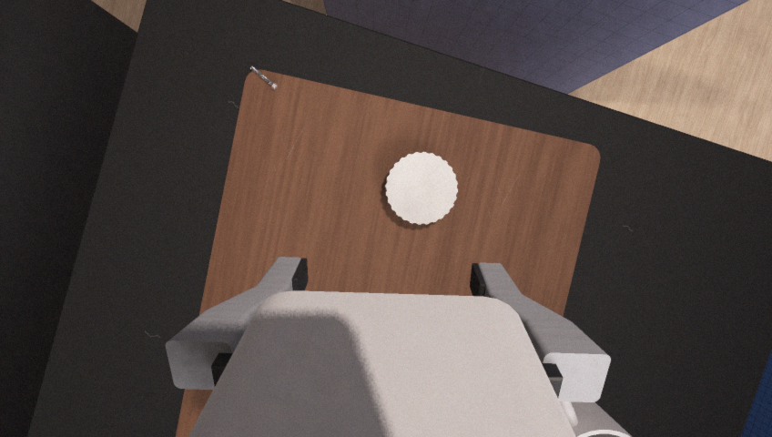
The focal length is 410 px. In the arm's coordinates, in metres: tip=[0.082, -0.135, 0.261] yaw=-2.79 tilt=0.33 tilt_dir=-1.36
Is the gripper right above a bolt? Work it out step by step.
Bolt: at (265, 78)
Where the gripper would land: (379, 230)
Offset right in the image: about -0.098 m
Offset up in the image: about 0.123 m
Image right, in the arm's axes = (cos(yaw), sin(yaw)) = (cos(-2.79), sin(-2.79)) = (-0.939, -0.344)
Image up, in the arm's axes = (-sin(yaw), cos(yaw)) = (0.344, -0.939)
Move = offset right * image right + offset up * image up = -0.098 * (-0.939, -0.344) + 0.123 * (0.344, -0.939) = (0.134, -0.082) m
Goal = tip + move = (0.082, -0.135) + (0.134, -0.082) = (0.216, -0.217) m
Distance to move = sqrt(0.134^2 + (-0.082)^2) = 0.157 m
Lined up (within 0.02 m)? 0.157 >= 0.02, so no
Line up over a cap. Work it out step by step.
Cap: at (421, 188)
Where the gripper would land: (379, 230)
Offset right in the image: about 0.033 m
Offset up in the image: about 0.037 m
Image right, in the arm's axes = (cos(yaw), sin(yaw)) = (cos(-2.79), sin(-2.79)) = (-0.939, -0.344)
Image up, in the arm's axes = (-sin(yaw), cos(yaw)) = (0.344, -0.939)
Move = offset right * image right + offset up * image up = 0.033 * (-0.939, -0.344) + 0.037 * (0.344, -0.939) = (-0.018, -0.046) m
Goal = tip + move = (0.082, -0.135) + (-0.018, -0.046) = (0.064, -0.181) m
Distance to move = sqrt((-0.018)^2 + (-0.046)^2) = 0.049 m
Lined up already (within 0.02 m)? 0.049 >= 0.02, so no
